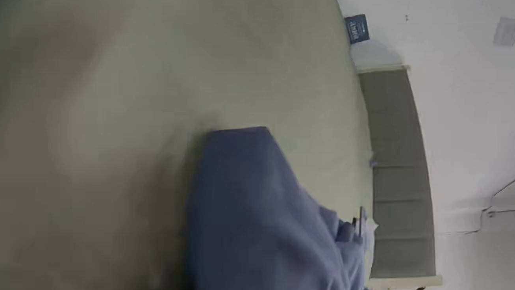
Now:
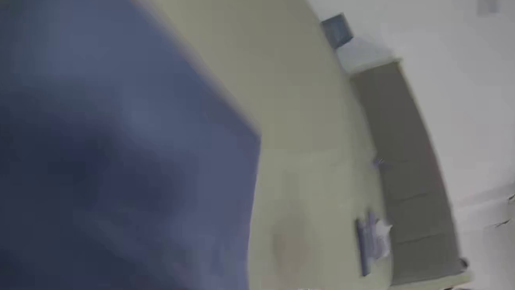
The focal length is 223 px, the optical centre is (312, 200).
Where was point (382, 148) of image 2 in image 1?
[379, 151]
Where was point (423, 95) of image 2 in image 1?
[422, 103]
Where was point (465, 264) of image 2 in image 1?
[437, 267]
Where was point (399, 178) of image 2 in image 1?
[390, 181]
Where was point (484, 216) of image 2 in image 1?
[457, 223]
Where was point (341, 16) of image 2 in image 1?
[362, 17]
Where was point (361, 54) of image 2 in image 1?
[373, 55]
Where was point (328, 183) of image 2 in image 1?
[342, 187]
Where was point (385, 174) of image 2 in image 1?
[378, 175]
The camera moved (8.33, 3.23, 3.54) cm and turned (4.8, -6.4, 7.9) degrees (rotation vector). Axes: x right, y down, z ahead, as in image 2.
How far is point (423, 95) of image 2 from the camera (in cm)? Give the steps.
Same point in image 1: (422, 103)
Lens distortion: too large to triangulate
Estimated depth ≈ 139.5 cm
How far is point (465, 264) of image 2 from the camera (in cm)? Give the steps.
Same point in image 1: (437, 267)
Lens distortion: too large to triangulate
Estimated depth ≈ 71.4 cm
